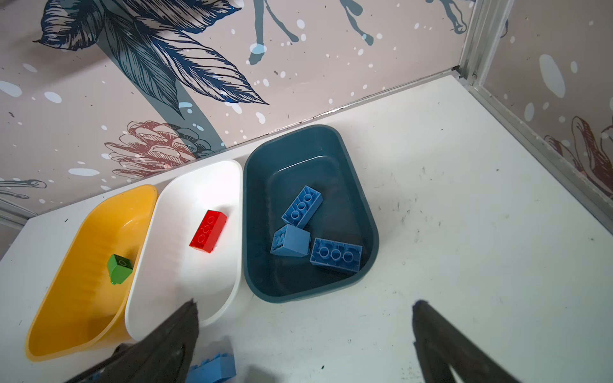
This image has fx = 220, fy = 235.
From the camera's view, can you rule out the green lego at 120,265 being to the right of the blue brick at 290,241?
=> yes
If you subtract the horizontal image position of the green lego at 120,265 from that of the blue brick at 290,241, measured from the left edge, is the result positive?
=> yes
